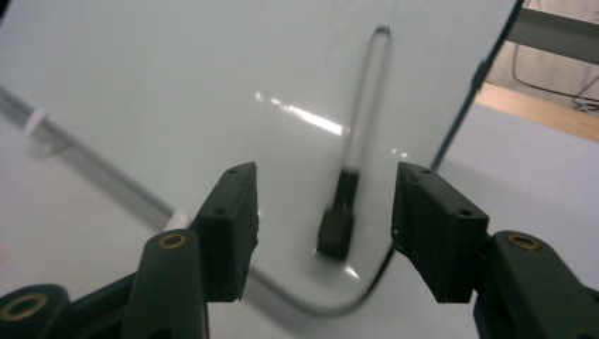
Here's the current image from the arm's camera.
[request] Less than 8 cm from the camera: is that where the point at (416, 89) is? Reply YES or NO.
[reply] NO
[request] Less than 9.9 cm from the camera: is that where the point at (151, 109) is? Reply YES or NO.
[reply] NO
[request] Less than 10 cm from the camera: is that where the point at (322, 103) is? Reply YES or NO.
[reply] NO
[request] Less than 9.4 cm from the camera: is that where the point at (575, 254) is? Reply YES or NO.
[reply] NO
